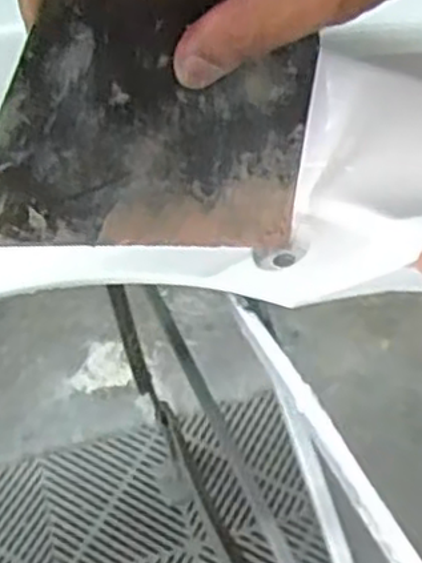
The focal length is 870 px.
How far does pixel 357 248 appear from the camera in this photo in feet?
1.12

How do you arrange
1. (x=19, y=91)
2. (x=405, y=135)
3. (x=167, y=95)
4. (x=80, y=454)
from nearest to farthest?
(x=19, y=91) < (x=167, y=95) < (x=405, y=135) < (x=80, y=454)

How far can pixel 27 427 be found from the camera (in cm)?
138.5

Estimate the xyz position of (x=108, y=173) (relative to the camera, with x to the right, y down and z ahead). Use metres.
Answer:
(-0.037, -0.039, 0.312)

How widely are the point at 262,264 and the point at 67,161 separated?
10.5cm

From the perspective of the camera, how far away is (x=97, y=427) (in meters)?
1.38

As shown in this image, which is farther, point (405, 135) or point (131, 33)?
point (405, 135)

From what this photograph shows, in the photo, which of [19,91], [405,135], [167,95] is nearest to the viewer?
[19,91]

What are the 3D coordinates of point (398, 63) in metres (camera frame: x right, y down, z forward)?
(0.078, -0.090, 0.353)

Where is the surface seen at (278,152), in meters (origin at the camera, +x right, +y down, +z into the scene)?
(0.027, -0.052, 0.349)

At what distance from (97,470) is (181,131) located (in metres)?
1.09

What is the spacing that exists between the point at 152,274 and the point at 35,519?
1021 mm

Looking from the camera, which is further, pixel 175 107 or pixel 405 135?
pixel 405 135

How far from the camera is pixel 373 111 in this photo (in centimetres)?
35.1

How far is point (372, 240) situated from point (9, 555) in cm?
107.5

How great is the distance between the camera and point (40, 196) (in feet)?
0.99

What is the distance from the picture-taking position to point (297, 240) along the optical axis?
37.3cm

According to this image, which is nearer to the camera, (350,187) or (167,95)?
(167,95)

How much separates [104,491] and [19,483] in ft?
0.43

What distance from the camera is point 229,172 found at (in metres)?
0.34

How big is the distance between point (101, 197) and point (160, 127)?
0.110 ft

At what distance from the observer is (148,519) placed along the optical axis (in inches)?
51.24

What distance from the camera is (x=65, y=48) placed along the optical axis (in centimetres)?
27.8
